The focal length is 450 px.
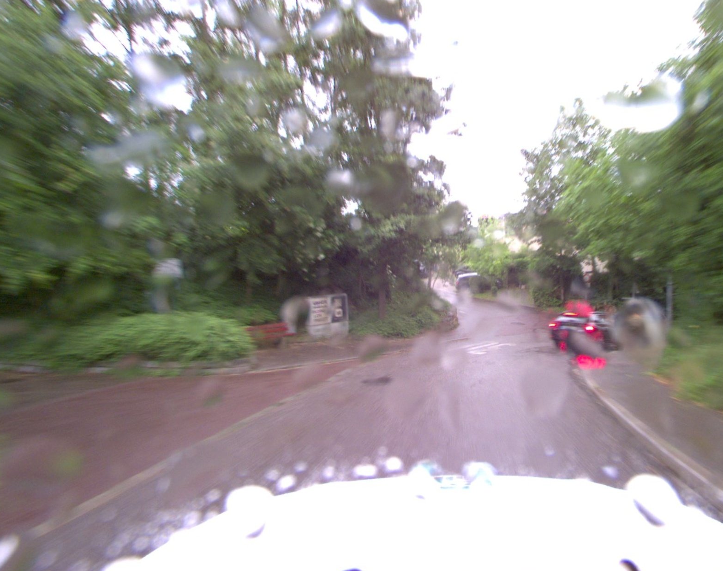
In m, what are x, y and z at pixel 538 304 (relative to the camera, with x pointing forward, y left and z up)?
(30.74, -12.94, -1.38)

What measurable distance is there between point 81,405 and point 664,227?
10.4 metres

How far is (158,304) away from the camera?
14633 mm

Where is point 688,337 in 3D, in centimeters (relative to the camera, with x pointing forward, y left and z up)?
(762, -635, -98)

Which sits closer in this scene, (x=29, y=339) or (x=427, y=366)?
(x=427, y=366)

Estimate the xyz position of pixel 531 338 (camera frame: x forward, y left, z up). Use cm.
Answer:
(1843, -746, -230)

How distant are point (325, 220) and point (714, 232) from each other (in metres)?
11.8

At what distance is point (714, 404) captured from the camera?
16.4 feet

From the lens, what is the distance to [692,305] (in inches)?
346

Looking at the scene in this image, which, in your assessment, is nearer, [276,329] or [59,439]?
[59,439]

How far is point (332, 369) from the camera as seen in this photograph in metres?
11.2

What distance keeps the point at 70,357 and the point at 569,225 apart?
40.3ft

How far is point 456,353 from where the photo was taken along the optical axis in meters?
13.5

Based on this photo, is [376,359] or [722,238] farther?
[376,359]

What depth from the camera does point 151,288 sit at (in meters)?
15.2

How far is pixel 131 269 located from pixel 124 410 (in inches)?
225

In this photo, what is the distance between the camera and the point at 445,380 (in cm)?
896

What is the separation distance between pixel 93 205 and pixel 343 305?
25.0ft

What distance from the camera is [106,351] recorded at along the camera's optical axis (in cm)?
1183

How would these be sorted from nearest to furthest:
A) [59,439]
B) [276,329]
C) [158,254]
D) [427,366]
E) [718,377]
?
[718,377], [59,439], [427,366], [158,254], [276,329]

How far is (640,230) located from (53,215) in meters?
13.6

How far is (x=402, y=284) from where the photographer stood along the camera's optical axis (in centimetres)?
2313

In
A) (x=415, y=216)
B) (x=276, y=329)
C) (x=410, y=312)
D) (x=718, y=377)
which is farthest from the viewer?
(x=410, y=312)
